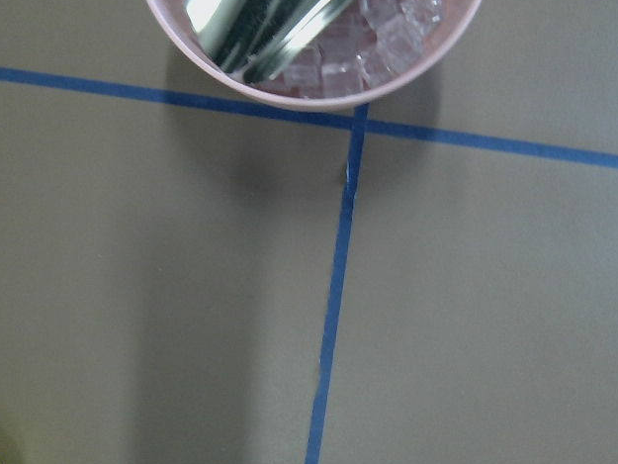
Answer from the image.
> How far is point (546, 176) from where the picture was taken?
353 millimeters
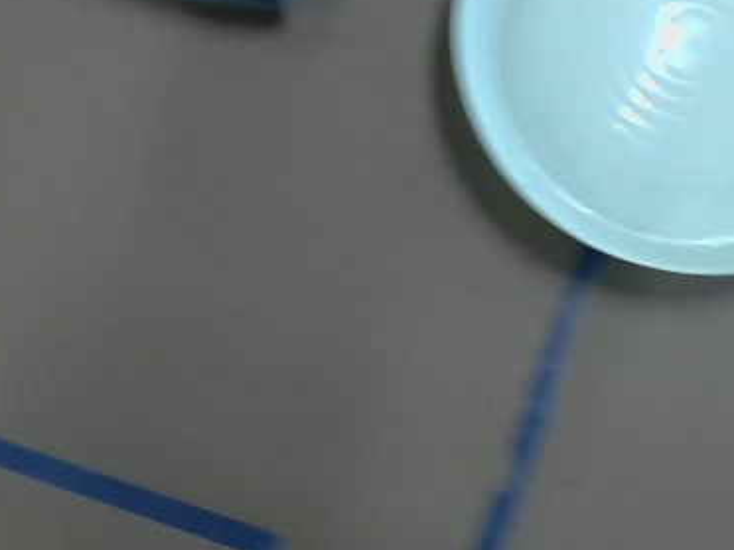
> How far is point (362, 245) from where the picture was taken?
346 millimeters
